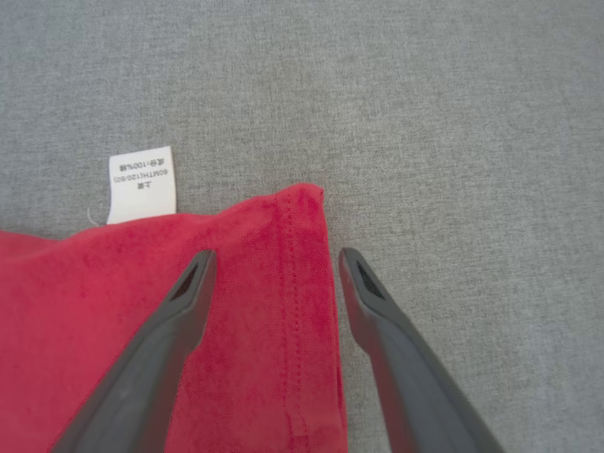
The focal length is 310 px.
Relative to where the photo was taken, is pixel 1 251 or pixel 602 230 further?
pixel 602 230

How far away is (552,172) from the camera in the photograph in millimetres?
137

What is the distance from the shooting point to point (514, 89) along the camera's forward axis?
147 millimetres

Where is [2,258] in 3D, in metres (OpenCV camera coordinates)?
(-0.118, 0.012, 0.111)

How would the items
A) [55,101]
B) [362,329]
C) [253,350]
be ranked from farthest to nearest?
[55,101]
[253,350]
[362,329]

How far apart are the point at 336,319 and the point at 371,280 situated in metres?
0.03

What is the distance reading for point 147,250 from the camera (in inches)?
4.58

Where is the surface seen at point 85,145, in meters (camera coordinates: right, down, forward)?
(-0.091, -0.034, 0.126)

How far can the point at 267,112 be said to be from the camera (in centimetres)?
13.4

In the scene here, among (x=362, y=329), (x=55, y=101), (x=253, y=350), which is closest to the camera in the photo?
(x=362, y=329)

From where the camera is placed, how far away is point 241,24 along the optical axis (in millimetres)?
147

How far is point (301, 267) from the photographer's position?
0.12 metres

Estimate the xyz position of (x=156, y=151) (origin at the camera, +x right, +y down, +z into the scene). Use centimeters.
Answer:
(-6.0, -3.1, 12.7)

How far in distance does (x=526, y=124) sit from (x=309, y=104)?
97 mm

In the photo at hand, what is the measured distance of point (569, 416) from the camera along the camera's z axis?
114 millimetres

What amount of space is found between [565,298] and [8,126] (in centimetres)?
24.6

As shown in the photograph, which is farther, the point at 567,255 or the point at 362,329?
the point at 567,255

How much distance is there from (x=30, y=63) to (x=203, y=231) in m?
0.12

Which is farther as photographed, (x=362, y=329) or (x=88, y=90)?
(x=88, y=90)

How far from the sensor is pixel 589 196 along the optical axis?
0.446ft

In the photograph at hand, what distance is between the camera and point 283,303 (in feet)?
0.37

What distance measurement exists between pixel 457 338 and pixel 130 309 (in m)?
0.13

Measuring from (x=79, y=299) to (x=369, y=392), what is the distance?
4.53 inches
